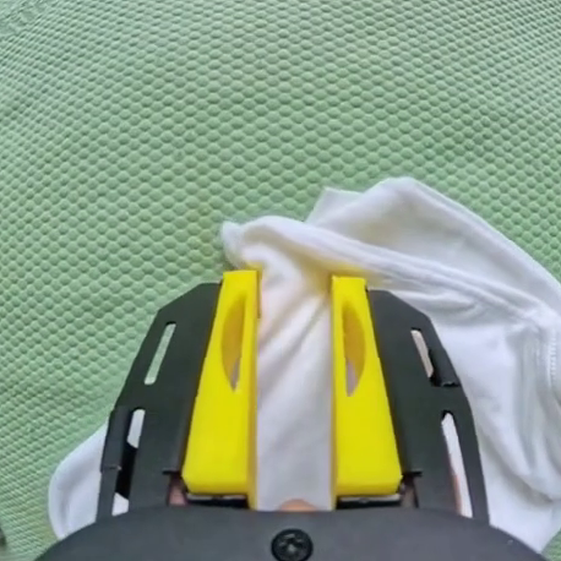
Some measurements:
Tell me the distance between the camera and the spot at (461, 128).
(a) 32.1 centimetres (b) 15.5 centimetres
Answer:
b
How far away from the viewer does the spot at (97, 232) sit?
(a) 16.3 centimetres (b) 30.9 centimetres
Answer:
a
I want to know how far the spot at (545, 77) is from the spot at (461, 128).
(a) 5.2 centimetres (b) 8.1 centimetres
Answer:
b
